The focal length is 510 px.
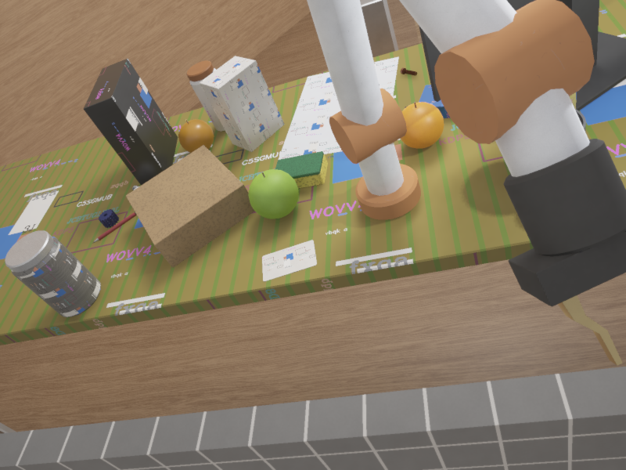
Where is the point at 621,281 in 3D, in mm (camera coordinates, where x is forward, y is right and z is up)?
(1569, 945, -142)

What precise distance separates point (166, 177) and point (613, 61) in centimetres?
78.8

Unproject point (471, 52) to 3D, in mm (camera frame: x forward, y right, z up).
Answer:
(343, 106, 122)

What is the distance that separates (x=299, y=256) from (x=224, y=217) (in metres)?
0.168

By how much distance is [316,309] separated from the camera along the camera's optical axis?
6.216 ft

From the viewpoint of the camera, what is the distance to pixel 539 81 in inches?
13.47

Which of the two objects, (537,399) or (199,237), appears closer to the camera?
(537,399)

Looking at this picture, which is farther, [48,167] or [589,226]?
[48,167]

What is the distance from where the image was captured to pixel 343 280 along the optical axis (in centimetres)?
73.6

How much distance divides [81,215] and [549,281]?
979mm

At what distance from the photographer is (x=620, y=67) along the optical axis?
2.664 ft

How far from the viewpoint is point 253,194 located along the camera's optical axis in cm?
81.9

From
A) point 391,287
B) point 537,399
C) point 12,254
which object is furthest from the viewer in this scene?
point 391,287

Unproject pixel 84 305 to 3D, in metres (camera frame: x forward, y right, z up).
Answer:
(0.852, -0.380, -0.116)

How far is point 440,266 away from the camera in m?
0.702

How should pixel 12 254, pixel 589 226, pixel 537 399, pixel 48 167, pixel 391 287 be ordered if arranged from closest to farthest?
pixel 537 399
pixel 589 226
pixel 12 254
pixel 48 167
pixel 391 287

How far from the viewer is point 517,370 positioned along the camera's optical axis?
149.0cm

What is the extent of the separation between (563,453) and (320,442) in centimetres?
11.0

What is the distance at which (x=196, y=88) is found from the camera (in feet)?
3.436

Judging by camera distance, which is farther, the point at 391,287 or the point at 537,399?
the point at 391,287

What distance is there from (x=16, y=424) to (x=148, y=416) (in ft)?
2.003

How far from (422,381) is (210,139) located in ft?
3.221

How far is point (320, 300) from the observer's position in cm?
191.9
